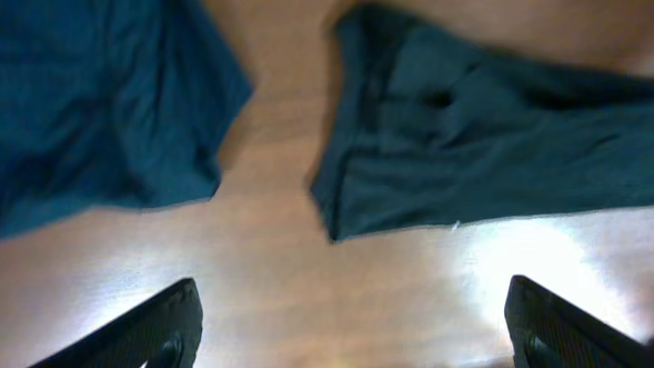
(1) The navy garment near (124, 86) stays put; if you carried the black cloth near (482, 133) there, would you move it right or left across the image?
(a) right
(b) left
Solution: b
(2) If the camera-carrying gripper advances 10 cm, do the fingertips stop short of the point even with the navy garment near (124, 86)?
(a) No
(b) Yes
Solution: b
(3) After the gripper moves 10 cm in its pointing direction, are the fingertips short of the point level with the black cloth near (482, 133)?
(a) No
(b) Yes
Solution: b
